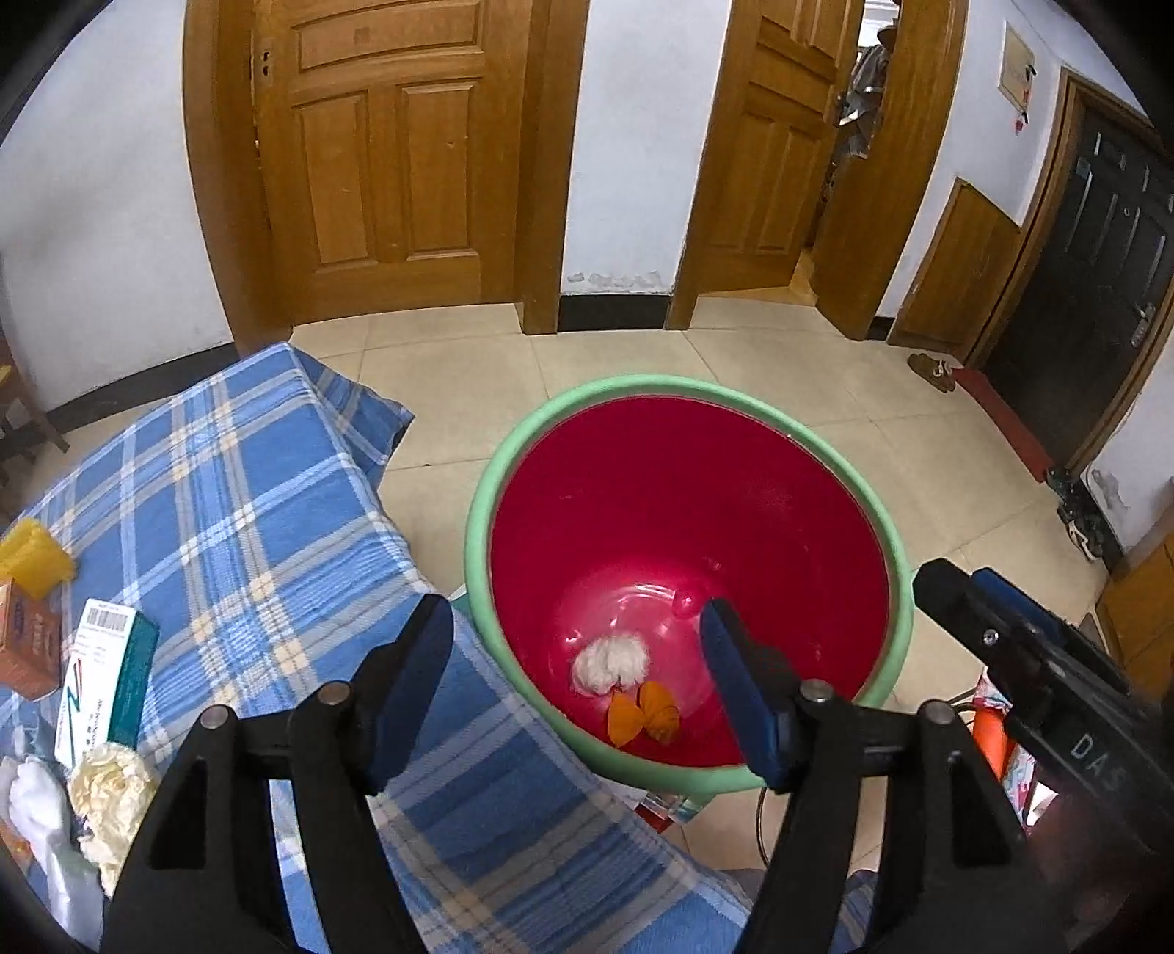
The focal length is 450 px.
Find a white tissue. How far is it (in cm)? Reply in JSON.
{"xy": [613, 660], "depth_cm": 39.1}
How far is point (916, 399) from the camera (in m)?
1.39
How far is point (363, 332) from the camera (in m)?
1.23
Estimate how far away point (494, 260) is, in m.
1.27
